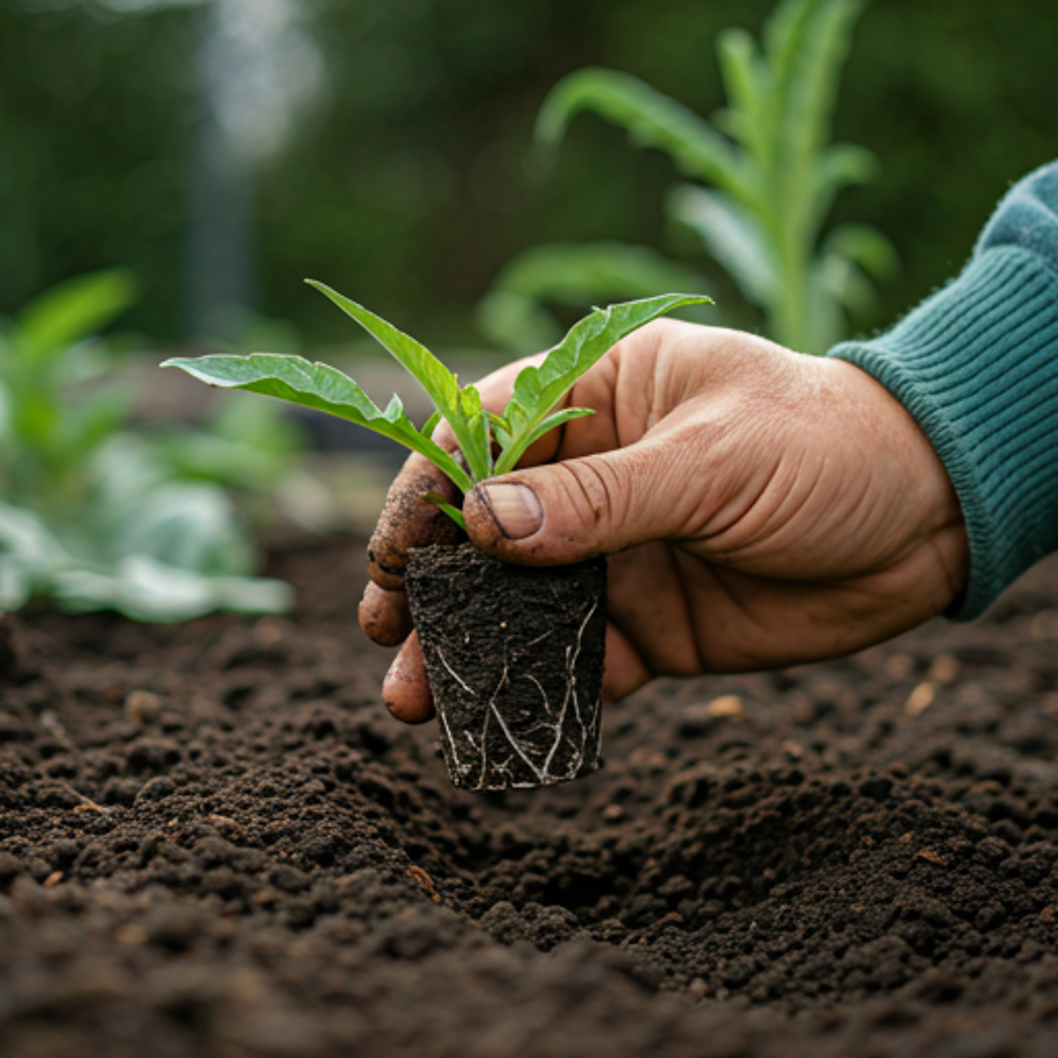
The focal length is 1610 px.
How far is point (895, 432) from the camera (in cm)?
38.8
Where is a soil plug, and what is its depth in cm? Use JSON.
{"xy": [511, 664], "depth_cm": 35.1}
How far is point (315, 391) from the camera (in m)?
0.330
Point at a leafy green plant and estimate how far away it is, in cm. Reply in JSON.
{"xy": [443, 387], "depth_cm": 34.6}
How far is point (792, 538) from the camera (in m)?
0.385
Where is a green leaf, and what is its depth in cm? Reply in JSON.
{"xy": [319, 395], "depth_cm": 33.0}
